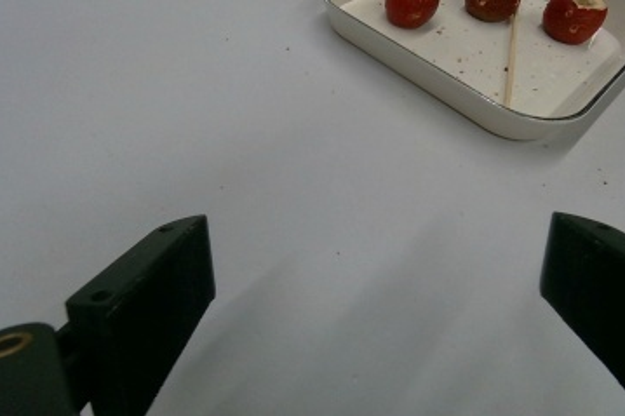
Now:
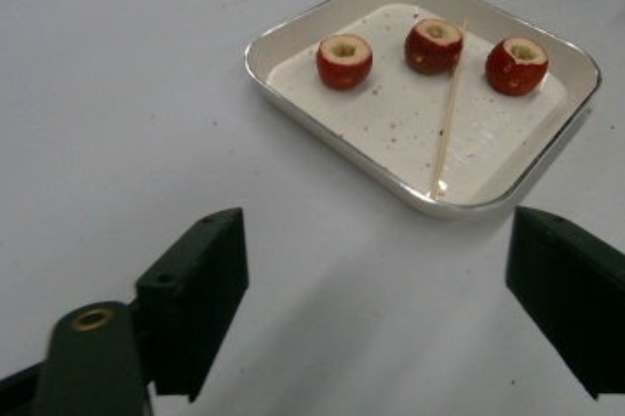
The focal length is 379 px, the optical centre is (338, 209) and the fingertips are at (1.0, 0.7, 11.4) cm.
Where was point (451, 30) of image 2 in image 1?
out of view
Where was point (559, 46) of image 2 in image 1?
out of view
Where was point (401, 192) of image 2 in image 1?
[475, 106]
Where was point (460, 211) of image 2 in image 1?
[534, 121]
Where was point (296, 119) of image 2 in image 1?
[367, 49]
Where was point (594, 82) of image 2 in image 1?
out of view
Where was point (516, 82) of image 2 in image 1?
[575, 28]
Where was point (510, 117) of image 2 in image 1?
[569, 61]
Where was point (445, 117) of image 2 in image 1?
[508, 56]
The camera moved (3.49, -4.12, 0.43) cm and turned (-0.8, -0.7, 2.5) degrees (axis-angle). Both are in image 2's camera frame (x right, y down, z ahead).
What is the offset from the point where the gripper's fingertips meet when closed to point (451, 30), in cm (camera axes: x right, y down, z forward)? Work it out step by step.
In image 1: out of view, so can't triangulate
Estimated depth ≈ 20.7 cm
Right of the camera = (x − centre x) × depth / focal length = (451 − 338) × 20.7 / 379 = 6.2 cm
Down from the camera = (y − centre y) × depth / focal length = (30 − 209) × 20.7 / 379 = -9.8 cm
From the fingertips = (right, down, depth) − fingertips = (6.2, -9.8, 20.7) − (1.0, 0.7, 11.4) = (5.2, -10.5, 9.3) cm
Between the fingers? no
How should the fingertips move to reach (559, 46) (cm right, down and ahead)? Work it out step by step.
In image 1: out of view, so can't triangulate
Estimated depth ≈ 21.6 cm
Right of the camera ≈ 12.8 cm
Down from the camera ≈ -9.4 cm
From the fingertips = (right, down, depth) − fingertips = (12.8, -9.4, 21.6) − (1.0, 0.7, 11.4) = (11.8, -10.1, 10.2) cm
Between the fingers? no
